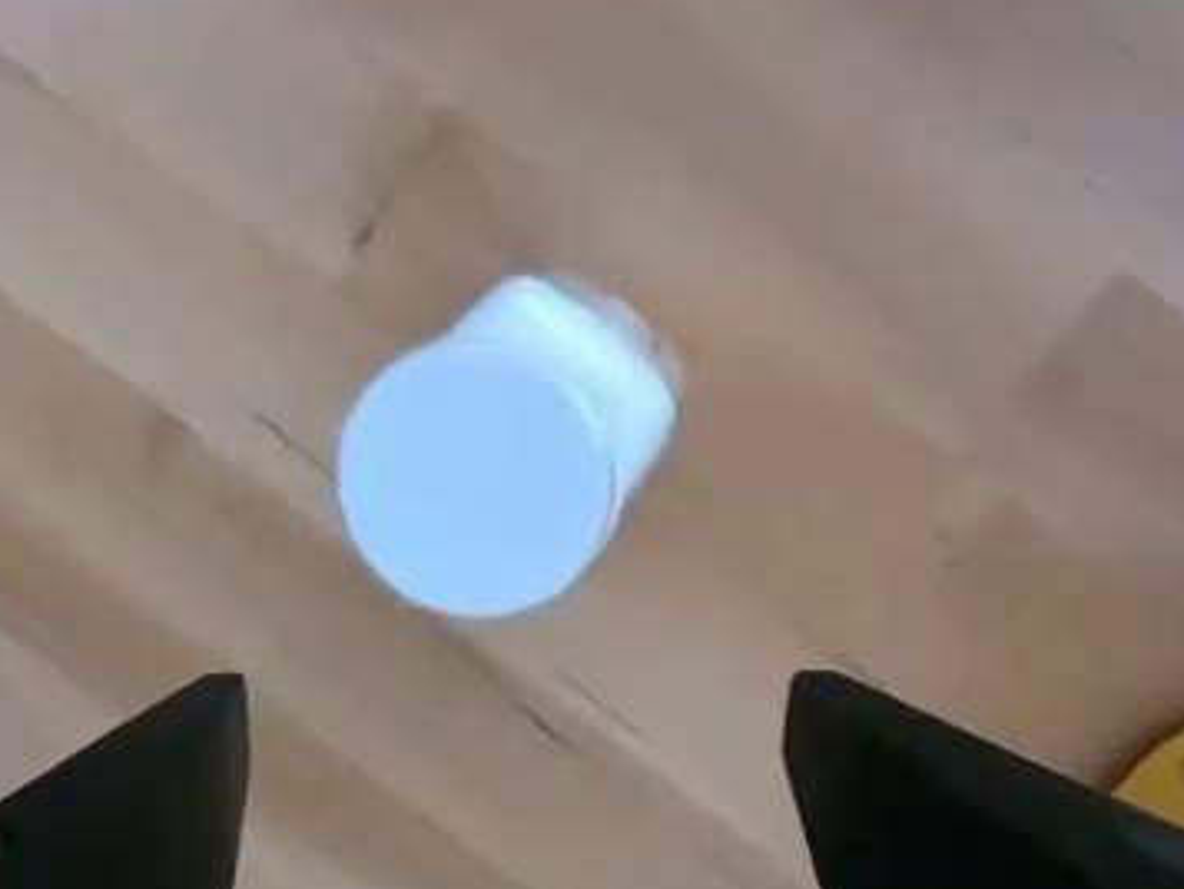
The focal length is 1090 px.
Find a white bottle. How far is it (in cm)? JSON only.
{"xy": [509, 422], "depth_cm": 14.7}
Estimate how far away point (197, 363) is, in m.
0.247
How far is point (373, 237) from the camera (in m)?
0.229
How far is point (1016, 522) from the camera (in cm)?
20.8
